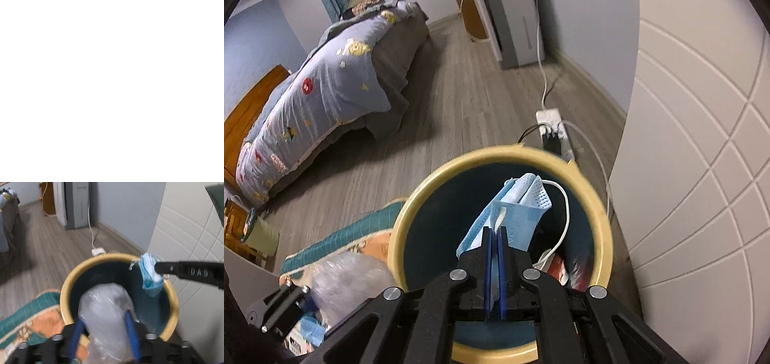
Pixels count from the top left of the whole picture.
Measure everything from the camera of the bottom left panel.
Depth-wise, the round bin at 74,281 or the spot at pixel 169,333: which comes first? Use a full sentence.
From the camera's viewpoint, the closer of the round bin at 74,281 and the spot at pixel 169,333 is the spot at pixel 169,333.

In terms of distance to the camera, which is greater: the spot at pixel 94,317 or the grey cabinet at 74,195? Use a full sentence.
Ranking the spot at pixel 94,317 and the grey cabinet at 74,195 by depth, the farther comes out as the grey cabinet at 74,195.

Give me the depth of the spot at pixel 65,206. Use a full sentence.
The spot at pixel 65,206 has a depth from the camera of 81.8 cm.

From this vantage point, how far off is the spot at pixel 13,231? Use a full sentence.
The spot at pixel 13,231 lies at roughly 99.5 cm from the camera.

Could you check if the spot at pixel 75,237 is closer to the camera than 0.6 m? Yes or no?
no

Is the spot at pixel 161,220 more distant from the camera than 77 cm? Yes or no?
no

